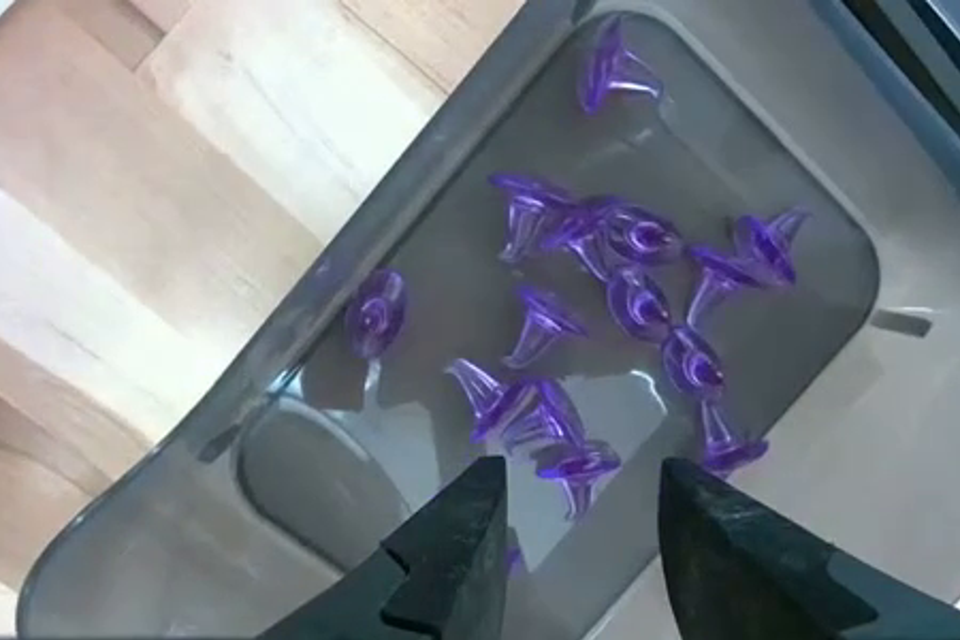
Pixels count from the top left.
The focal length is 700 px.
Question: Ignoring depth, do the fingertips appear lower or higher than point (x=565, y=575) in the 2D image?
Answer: Higher.

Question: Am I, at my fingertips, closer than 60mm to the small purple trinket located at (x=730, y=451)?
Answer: No.

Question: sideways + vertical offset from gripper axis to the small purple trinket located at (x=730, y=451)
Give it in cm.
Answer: right: 5 / down: 3

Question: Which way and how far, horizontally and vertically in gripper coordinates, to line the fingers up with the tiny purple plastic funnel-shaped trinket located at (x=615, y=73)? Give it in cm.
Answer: right: 1 / up: 7

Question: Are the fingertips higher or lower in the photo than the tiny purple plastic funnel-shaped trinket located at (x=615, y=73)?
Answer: Lower.

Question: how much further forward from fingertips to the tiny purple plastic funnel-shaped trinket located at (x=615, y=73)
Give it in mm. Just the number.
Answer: 107

